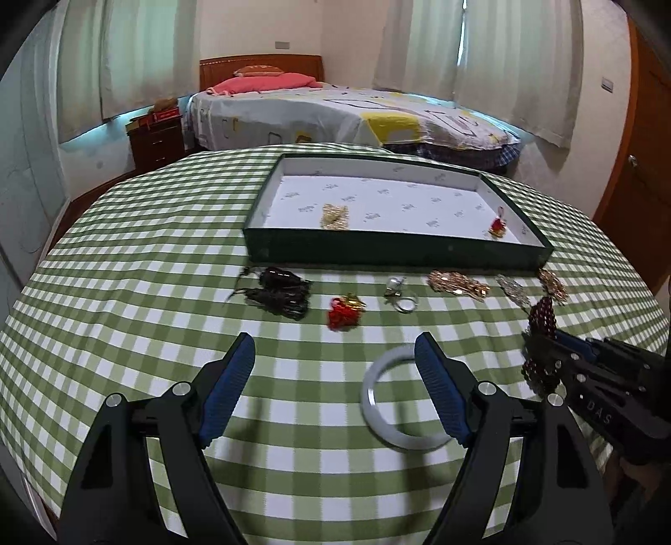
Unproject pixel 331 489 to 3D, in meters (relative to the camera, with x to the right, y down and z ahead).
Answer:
(-0.002, 0.113, 0.097)

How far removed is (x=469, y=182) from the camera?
0.376 m

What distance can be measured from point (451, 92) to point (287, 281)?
2027 mm

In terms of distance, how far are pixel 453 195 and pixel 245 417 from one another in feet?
1.276

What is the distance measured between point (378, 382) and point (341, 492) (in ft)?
0.236

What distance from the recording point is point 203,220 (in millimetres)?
274

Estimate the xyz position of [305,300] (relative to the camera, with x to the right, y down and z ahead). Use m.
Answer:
(-0.022, 0.022, 0.191)

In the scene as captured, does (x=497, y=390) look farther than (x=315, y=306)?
No

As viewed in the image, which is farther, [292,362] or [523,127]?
[523,127]

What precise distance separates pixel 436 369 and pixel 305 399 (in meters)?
0.084

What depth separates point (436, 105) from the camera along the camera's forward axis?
4.470 feet

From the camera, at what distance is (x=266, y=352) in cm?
15.9

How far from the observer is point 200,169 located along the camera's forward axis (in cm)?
40.4

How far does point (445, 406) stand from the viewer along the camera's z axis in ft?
0.237

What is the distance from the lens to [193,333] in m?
0.163

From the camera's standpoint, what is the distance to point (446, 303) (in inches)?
7.85

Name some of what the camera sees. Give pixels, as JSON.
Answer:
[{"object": "white bangle", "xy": [398, 403]}]

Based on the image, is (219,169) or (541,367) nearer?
(541,367)
